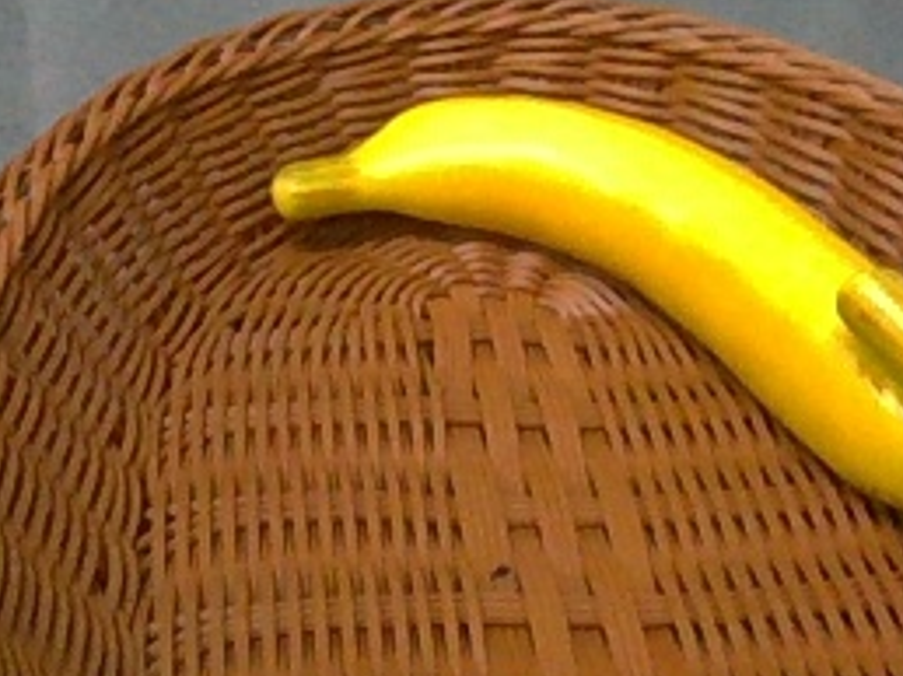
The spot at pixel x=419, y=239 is 16 millimeters above the table.
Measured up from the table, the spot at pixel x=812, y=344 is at 44 millimeters.
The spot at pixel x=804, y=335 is 44 millimeters above the table.
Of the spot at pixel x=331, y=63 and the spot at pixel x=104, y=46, the spot at pixel x=104, y=46 is lower.
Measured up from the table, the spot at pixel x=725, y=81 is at 60 millimeters.
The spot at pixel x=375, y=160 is 42 millimeters above the table.
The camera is 229 millimeters above the table.
